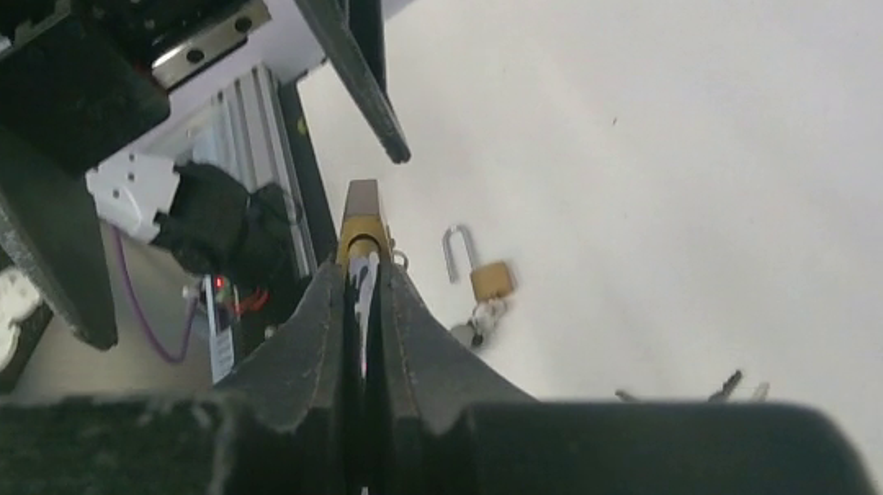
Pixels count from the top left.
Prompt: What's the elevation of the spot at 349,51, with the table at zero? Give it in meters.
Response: 0.353 m

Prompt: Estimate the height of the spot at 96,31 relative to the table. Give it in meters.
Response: 0.376 m

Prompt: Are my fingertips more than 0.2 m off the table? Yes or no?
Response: Yes

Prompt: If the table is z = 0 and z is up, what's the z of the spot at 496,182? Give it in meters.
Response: 0.000 m

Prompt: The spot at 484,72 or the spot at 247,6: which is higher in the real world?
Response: The spot at 247,6

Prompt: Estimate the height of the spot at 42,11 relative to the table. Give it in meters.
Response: 0.388 m

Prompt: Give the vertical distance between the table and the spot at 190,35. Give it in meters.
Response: 0.352 m

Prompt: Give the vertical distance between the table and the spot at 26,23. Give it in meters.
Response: 0.389 m

